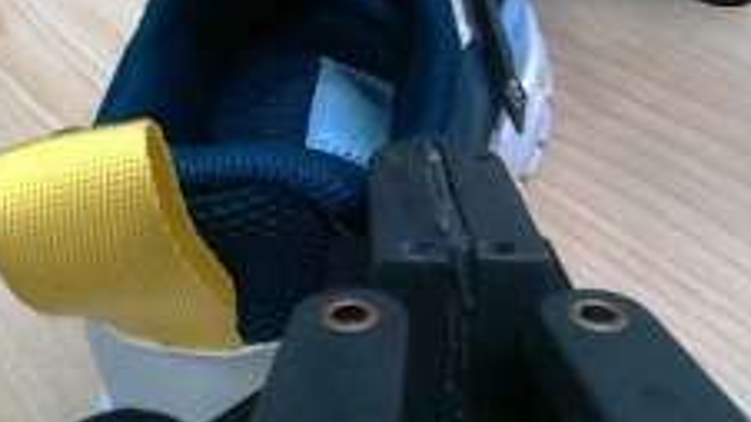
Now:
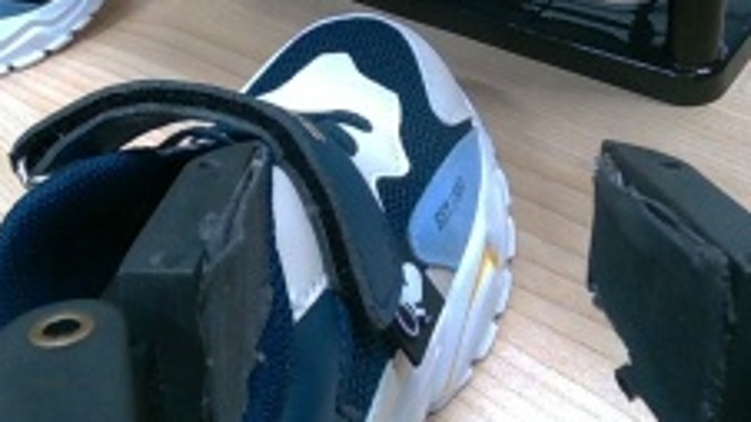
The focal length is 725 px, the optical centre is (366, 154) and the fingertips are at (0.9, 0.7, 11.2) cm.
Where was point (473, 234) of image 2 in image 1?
[531, 65]
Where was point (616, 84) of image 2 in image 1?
out of view
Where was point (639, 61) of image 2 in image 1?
out of view
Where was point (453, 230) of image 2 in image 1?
[521, 49]
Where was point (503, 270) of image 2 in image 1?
[545, 113]
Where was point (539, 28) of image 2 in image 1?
out of view
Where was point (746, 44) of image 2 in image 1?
out of view
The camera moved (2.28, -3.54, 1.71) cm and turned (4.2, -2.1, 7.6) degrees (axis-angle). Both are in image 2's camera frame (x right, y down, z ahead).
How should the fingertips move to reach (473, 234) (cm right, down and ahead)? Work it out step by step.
Match in image 1: (531, 65)
Lens distortion: small
Corrected for the turn = (531, 65) rotated by (-4.2, 2.1, -7.6) degrees = (548, 95)
Disparity in y = 95 - 234 = -139 px
Pixels from centre = 95 - 154 = -59 px
Depth = (focal length · move down - pixels from centre · move ahead) / disparity = (725 · (-3.54) - (-59) · 1.71) / (-139) = (-2566.5 - (-100.89)) / (-139) = -2465.61 / (-139) = 17.7 cm
Right of the camera = (x - centre x) · depth / focal length = (473 - 366) · 17.7 / 725 = 2.6 cm
Down from the camera = (y - centre y) · depth / focal length = (234 - 154) · 17.7 / 725 = 2.0 cm
Offset = (right, down, depth) - fingertips = (2.6, 2.0, 17.7) - (0.9, 0.7, 11.2) = (1.7, 1.3, 6.5) cm
Would closing now pinch that exact spot? no
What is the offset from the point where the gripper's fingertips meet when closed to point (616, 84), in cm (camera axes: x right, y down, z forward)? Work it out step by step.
Match in image 1: out of view, so can't triangulate
Depth by eye ≈ 25.4 cm
Right of the camera = (x - centre x) · depth / focal length = (616 - 366) · 25.4 / 725 = 8.8 cm
Down from the camera = (y - centre y) · depth / focal length = (84 - 154) · 25.4 / 725 = -2.5 cm
Offset = (right, down, depth) - fingertips = (8.8, -2.5, 25.4) - (0.9, 0.7, 11.2) = (7.9, -3.2, 14.2) cm
Would closing now pinch that exact spot? no
